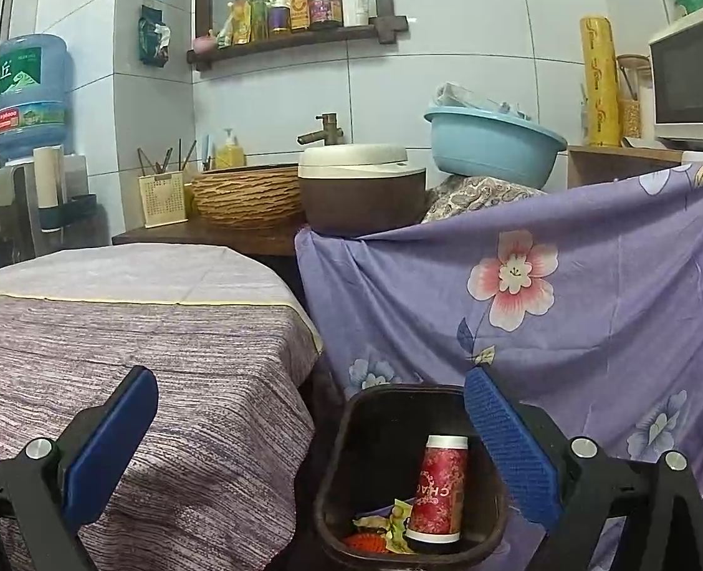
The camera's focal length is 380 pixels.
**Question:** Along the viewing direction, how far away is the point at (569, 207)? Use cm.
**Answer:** 45.9

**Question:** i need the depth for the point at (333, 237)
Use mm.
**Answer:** 778

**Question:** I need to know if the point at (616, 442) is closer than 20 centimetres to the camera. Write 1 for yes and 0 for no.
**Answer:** 0

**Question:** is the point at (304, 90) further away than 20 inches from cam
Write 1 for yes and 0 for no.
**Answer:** 1

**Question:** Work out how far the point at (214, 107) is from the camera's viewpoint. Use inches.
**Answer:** 47.3

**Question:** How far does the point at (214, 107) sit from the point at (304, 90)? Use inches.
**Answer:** 13.8

